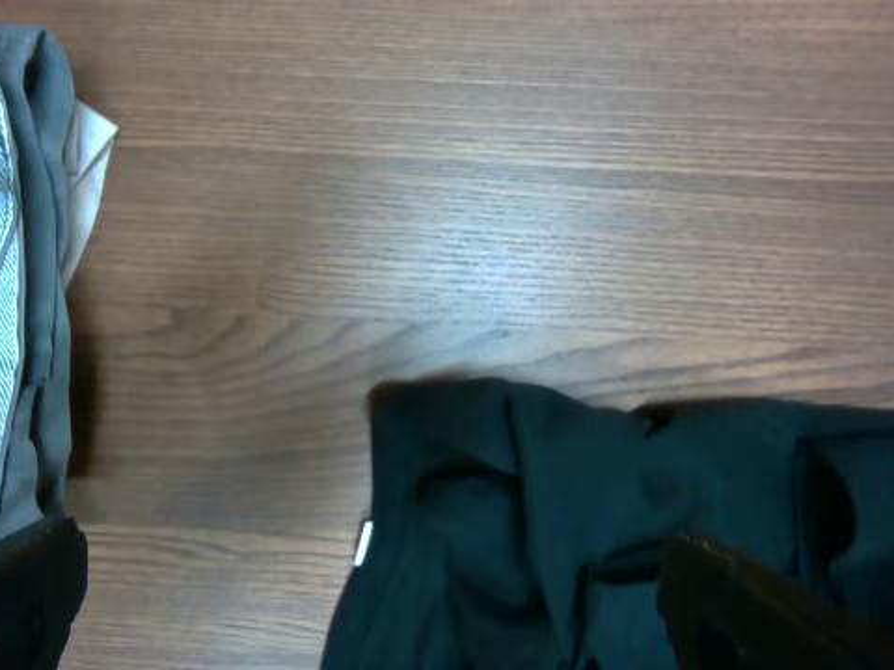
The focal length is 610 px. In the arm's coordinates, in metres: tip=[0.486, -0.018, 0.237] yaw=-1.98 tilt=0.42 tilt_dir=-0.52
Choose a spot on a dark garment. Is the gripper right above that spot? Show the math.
Dark garment: pixel (537, 486)
Spot straight below the gripper: (352, 381)
Offset right in the image ≈ 0.088 m
Offset up in the image ≈ -0.045 m
Image right, in the arm's axes = (cos(yaw), sin(yaw)) = (cos(-1.98), sin(-1.98)) = (-0.398, -0.917)
Image up, in the arm's axes = (-sin(yaw), cos(yaw)) = (0.917, -0.398)
Move = offset right * image right + offset up * image up = 0.088 * (-0.398, -0.917) + (-0.045) * (0.917, -0.398) = (-0.076, -0.063) m
Target = tip + move = (0.486, -0.018) + (-0.076, -0.063) = (0.410, -0.081) m
Length of the move = sqrt((-0.076)^2 + (-0.063)^2) = 0.099 m
Lined up (within 0.02 m)? 0.099 >= 0.02, so no
